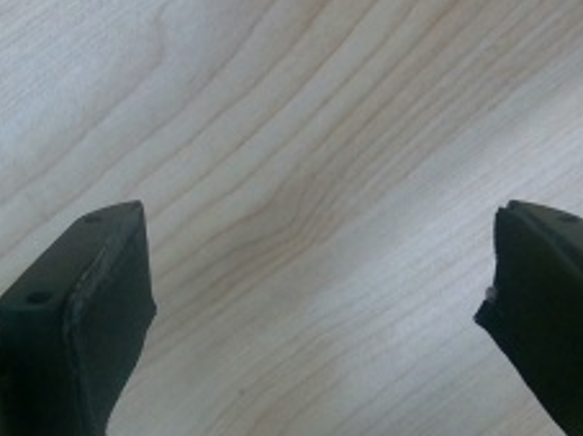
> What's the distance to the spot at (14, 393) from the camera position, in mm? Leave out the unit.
73
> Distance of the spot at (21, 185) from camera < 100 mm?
no
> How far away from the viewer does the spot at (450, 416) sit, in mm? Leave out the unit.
173
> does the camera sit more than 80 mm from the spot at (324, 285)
yes
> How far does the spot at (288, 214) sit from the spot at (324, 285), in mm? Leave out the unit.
25
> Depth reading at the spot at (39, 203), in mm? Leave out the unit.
166
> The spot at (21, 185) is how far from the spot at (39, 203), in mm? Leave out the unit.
7
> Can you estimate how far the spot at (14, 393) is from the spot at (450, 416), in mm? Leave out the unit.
138
